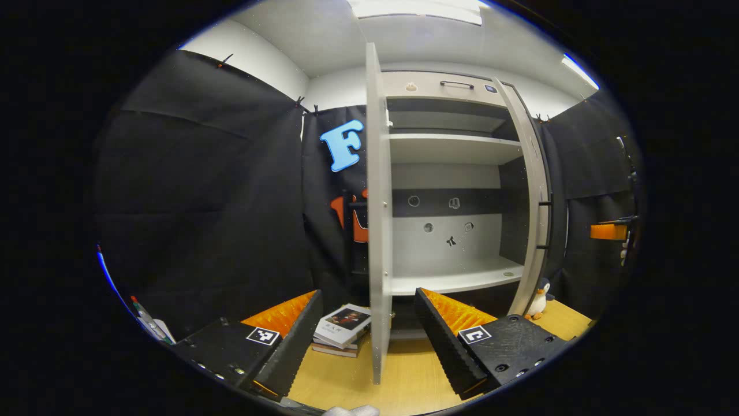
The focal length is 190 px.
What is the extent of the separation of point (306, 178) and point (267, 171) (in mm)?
290

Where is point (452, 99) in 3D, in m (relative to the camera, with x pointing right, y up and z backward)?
(0.226, 0.364, -0.408)

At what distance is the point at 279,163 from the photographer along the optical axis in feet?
2.692

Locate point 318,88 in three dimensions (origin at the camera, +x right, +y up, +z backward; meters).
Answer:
(-0.517, 1.309, -1.337)

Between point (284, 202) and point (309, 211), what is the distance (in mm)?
195

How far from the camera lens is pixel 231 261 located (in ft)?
1.788

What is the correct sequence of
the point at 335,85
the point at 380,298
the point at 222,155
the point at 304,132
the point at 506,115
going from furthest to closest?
the point at 335,85, the point at 304,132, the point at 222,155, the point at 506,115, the point at 380,298

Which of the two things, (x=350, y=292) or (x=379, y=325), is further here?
(x=350, y=292)

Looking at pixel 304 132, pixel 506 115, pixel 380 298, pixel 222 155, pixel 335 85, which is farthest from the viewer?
pixel 335 85

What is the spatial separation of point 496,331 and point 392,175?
66.5cm

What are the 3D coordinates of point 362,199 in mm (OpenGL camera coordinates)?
(-62, 74, -1030)

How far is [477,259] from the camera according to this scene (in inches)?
26.22

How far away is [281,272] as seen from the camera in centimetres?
81.1

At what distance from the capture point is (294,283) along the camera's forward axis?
892 millimetres

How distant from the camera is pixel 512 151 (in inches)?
17.27

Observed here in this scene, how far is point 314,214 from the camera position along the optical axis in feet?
3.404

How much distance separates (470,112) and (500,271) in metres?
0.598

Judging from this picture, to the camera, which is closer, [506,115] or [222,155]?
[506,115]

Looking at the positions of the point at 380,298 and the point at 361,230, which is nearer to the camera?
the point at 380,298

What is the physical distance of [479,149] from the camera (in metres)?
0.469

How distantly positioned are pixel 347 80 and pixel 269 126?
1096 mm

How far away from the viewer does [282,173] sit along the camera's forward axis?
844 mm

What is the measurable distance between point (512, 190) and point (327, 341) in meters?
0.988
